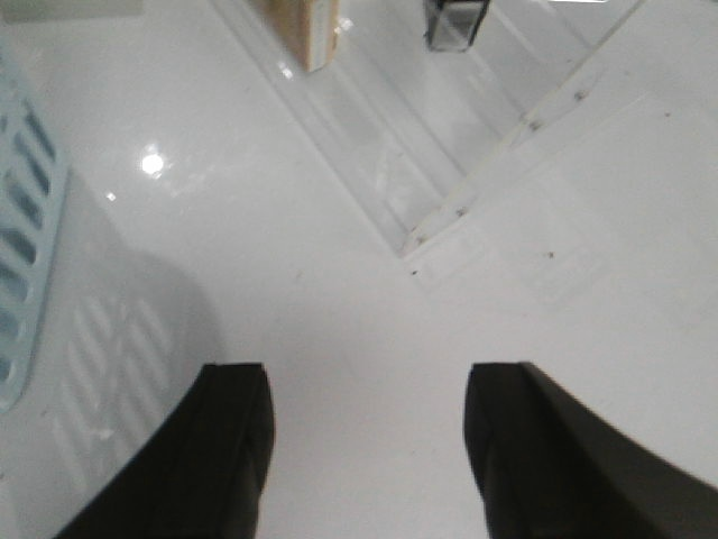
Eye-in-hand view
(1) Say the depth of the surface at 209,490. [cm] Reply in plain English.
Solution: The distance from the camera to the surface at 209,490 is 7.8 cm.
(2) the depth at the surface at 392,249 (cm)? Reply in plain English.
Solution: The surface at 392,249 appears at a camera distance of 34.4 cm.
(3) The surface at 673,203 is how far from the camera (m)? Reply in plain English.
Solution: Seen from the camera, the surface at 673,203 lies at a depth of 0.369 m.
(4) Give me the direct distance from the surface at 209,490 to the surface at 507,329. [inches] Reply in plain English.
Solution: In the real scene, the surface at 209,490 and the surface at 507,329 are separated by 10.9 in, point to point.
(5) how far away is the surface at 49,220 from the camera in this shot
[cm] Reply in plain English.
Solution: Looking through the camera, the surface at 49,220 is about 30.7 cm away.
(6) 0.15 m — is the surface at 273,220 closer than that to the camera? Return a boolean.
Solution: False
